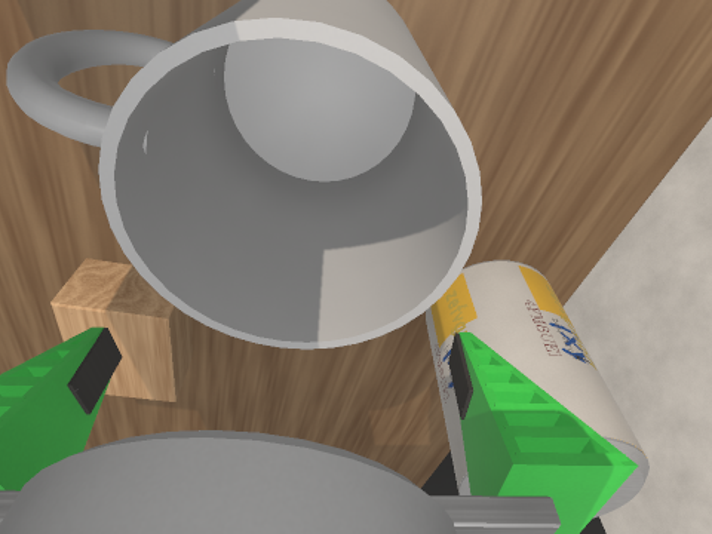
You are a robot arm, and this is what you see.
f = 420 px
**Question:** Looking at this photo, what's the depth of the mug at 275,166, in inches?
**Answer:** 7.6 inches

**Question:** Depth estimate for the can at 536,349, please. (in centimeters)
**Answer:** 17.9 centimeters

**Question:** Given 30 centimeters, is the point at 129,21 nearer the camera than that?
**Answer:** yep

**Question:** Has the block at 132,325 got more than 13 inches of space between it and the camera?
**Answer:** nope

